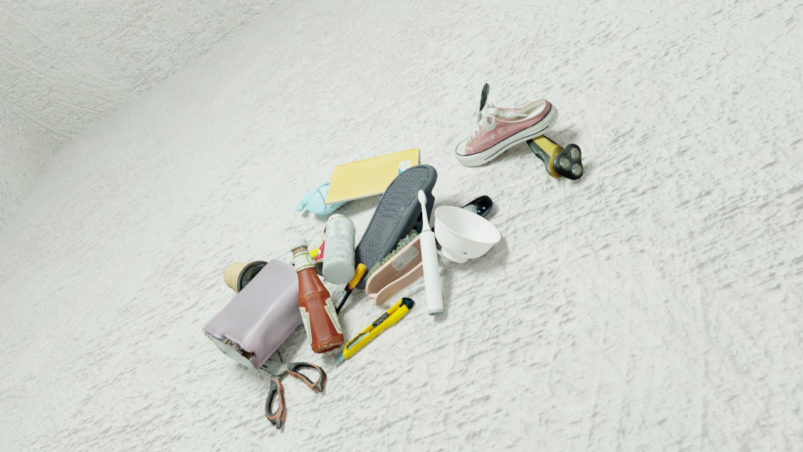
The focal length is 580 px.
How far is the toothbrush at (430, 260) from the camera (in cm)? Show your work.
Opposite edges: (422, 190), (437, 315)
Actual size across the view ≈ 21.3 cm
Size in pixels = √((437 − 422)² + (315 − 190)²) = 126 px
Depth = focal length × actual size ÷ size in pixels = 580 × 21.3 ÷ 126 = 98.0 cm
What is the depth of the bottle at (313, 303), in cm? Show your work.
Opposite edges: (294, 242), (330, 351)
Actual size across the view ≈ 20.3 cm
Size in pixels = √((330 − 294)² + (351 − 242)²) = 115 px
Depth = focal length × actual size ÷ size in pixels = 580 × 20.3 ÷ 115 = 102.4 cm
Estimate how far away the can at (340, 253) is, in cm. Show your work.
Opposite edges: (341, 214), (337, 284)
Actual size across the view ≈ 13.3 cm
Size in pixels = √((341 − 337)² + (284 − 214)²) = 70 px
Depth = focal length × actual size ÷ size in pixels = 580 × 13.3 ÷ 70 = 110.2 cm
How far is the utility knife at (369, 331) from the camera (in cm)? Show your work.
Opposite edges: (334, 361), (412, 300)
Actual size across the view ≈ 17.0 cm
Size in pixels = √((412 − 334)² + (361 − 300)²) = 99 px
Depth = focal length × actual size ÷ size in pixels = 580 × 17.0 ÷ 99 = 99.6 cm
